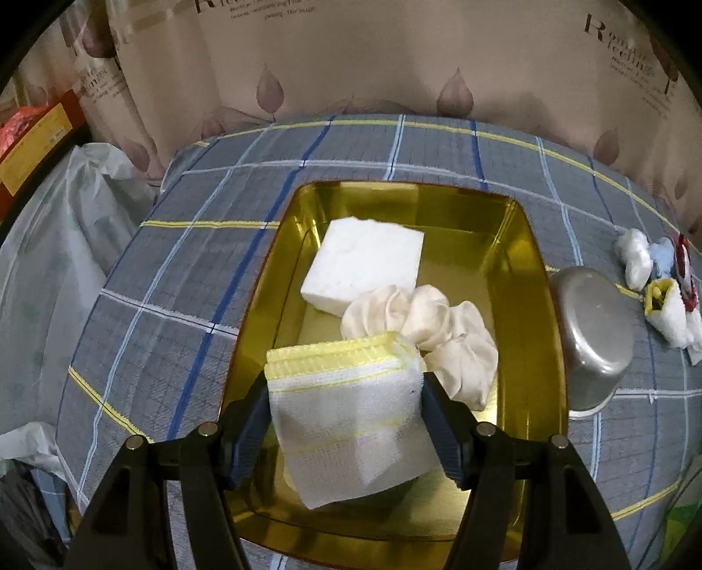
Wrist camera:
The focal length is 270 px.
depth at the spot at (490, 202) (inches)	6.8
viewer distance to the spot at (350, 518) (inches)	4.7
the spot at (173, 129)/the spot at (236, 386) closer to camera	spot at (236, 386)
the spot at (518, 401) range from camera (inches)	5.4
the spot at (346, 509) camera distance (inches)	4.8
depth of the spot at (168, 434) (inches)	5.8
